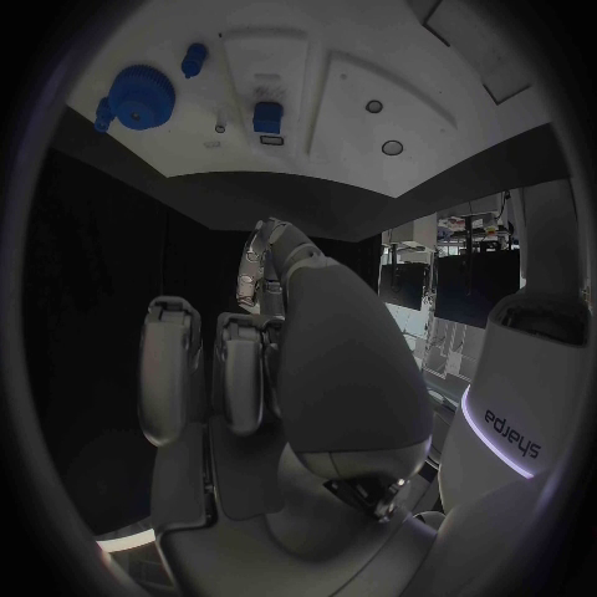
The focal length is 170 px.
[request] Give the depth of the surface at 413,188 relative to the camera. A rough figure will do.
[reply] 0.20 meters
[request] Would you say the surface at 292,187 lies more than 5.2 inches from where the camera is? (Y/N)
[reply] Y
